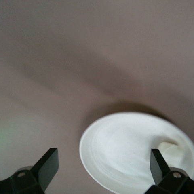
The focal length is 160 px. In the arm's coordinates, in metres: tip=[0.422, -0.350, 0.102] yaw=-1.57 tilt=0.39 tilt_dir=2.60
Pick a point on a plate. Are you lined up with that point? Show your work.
Plate: at (125, 149)
Where the gripper would land: (119, 115)
Offset right in the image ≈ 0.008 m
Offset up in the image ≈ -0.083 m
Image right, in the arm's axes = (cos(yaw), sin(yaw)) = (cos(-1.57), sin(-1.57)) = (0.001, -1.000)
Image up, in the arm's axes = (-sin(yaw), cos(yaw)) = (1.000, 0.001)
Move = offset right × image right + offset up × image up = 0.008 × (0.001, -1.000) + (-0.083) × (1.000, 0.001) = (-0.083, -0.008) m
Target = tip + move = (0.422, -0.350) + (-0.083, -0.008) = (0.339, -0.358) m
Length of the move = √((-0.083)² + (-0.008)²) = 0.083 m
Lined up (within 0.02 m)? 0.083 ≥ 0.02, so no
